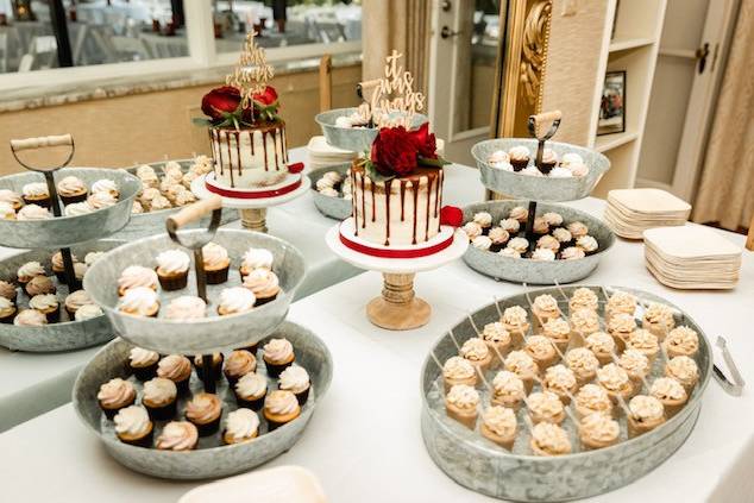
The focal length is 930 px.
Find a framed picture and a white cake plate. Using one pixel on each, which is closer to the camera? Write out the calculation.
Framed picture: pixel (613, 104), depth ≈ 319.8 cm
White cake plate: pixel (397, 275), depth ≈ 165.2 cm
Comparison: 165.2 < 319.8
Answer: white cake plate
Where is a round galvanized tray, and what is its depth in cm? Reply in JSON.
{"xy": [208, 445], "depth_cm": 134.3}
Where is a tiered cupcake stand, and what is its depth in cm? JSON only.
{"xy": [199, 344], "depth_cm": 123.0}
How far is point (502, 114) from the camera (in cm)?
267.1
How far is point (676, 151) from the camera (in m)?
4.070
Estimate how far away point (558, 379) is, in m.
1.408
